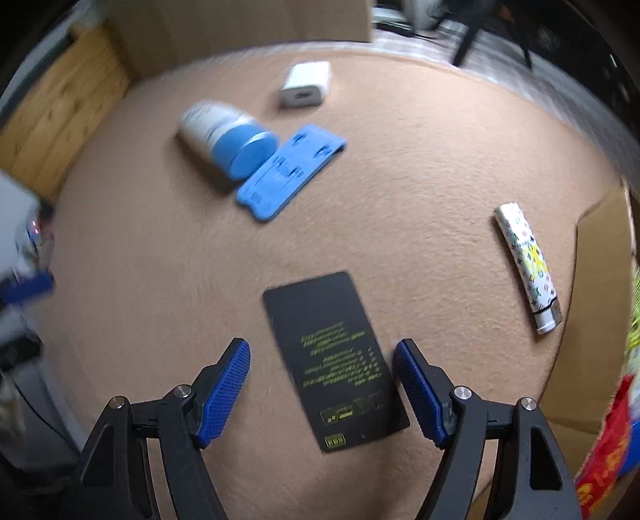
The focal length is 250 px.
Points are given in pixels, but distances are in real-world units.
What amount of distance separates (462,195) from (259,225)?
0.13m

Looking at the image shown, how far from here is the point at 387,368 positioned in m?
0.12

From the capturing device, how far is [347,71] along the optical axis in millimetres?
192

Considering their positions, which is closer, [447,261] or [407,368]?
[407,368]

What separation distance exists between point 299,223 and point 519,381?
166 mm

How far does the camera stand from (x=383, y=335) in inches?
4.78

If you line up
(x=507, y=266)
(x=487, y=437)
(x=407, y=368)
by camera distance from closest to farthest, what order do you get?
(x=487, y=437)
(x=407, y=368)
(x=507, y=266)

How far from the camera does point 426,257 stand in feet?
0.42

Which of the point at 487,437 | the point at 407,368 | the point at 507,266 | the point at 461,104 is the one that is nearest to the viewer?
the point at 487,437

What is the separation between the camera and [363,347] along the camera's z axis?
12.0cm

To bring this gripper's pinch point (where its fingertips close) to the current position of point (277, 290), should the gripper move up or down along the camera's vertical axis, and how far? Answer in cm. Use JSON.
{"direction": "up", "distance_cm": 2.9}

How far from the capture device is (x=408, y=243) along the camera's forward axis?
0.13m

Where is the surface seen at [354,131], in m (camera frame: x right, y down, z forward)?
(0.025, -0.110, 0.162)

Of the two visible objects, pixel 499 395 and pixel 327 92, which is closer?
pixel 499 395

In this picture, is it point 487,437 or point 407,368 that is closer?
point 487,437

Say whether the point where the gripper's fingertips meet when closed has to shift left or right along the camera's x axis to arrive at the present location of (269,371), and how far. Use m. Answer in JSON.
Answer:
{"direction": "left", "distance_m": 0.029}

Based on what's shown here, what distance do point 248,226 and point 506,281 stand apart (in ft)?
0.54

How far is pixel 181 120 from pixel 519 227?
0.949 ft

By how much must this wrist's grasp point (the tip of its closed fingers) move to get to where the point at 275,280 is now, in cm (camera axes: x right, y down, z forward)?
(-2.8, -3.4, 1.1)

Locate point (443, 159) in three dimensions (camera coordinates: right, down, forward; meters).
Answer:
(0.086, -0.083, 0.144)

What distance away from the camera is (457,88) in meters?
0.17

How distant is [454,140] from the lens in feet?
0.48

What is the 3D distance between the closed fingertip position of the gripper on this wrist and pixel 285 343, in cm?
2.1

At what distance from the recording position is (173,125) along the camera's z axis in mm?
221

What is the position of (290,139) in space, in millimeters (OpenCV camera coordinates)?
(-22, -97, 155)

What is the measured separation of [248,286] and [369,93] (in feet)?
0.64

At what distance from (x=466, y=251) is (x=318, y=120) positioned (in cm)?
15.0
